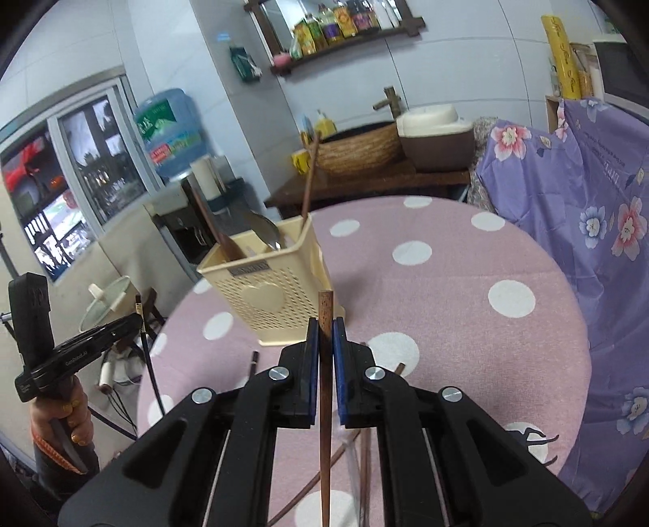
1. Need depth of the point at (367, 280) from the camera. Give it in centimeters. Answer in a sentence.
Measured from the camera, the point at (367, 280) is 39.8 centimeters away.
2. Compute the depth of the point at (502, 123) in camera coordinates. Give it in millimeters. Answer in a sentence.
The estimated depth of the point at (502, 123) from the camera is 530 millimeters.
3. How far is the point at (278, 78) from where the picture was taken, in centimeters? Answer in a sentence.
The distance between the lens and the point at (278, 78) is 102.7 centimeters.
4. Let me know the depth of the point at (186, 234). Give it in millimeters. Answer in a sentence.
The z-distance from the camera to the point at (186, 234) is 1052 millimeters.
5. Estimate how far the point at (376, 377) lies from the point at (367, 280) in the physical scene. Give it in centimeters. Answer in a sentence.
In the real scene, the point at (367, 280) and the point at (376, 377) are separated by 32.8 centimeters, point to point.
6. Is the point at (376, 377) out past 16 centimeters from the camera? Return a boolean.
False
